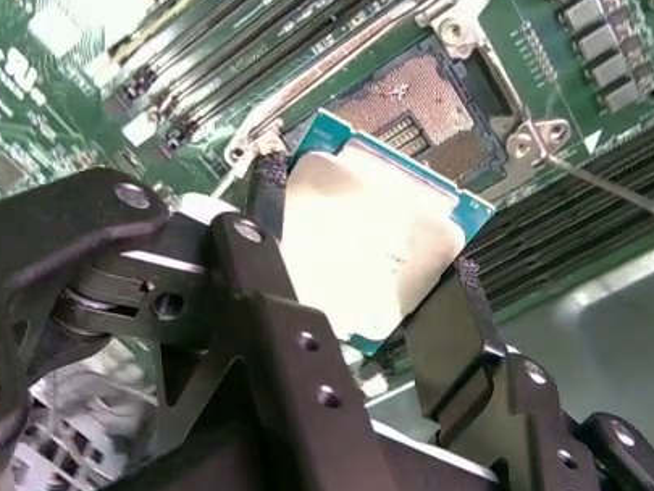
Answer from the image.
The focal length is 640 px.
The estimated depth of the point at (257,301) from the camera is 9.1 cm.
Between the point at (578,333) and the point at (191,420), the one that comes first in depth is the point at (191,420).
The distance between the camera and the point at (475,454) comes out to 10.9 cm.
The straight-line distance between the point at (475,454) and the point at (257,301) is 4.9 cm.
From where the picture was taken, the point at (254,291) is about 9.6 cm away.
